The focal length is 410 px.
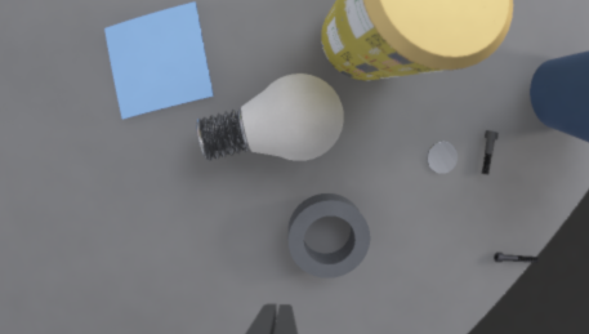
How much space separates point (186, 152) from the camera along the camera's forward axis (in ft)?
0.839

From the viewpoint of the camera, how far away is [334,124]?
0.215 meters

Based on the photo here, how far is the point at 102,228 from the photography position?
26.2 cm

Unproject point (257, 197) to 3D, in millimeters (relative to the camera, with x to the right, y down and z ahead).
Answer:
(-24, 20, 262)

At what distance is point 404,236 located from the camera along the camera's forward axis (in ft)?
0.887

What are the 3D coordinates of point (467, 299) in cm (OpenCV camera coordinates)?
(13.1, 9.8, 28.1)

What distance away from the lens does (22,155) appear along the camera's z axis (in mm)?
251

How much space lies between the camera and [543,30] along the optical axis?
0.248m

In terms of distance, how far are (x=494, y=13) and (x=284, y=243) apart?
0.195 meters

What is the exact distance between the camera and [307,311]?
278 millimetres

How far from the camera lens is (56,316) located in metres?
0.273
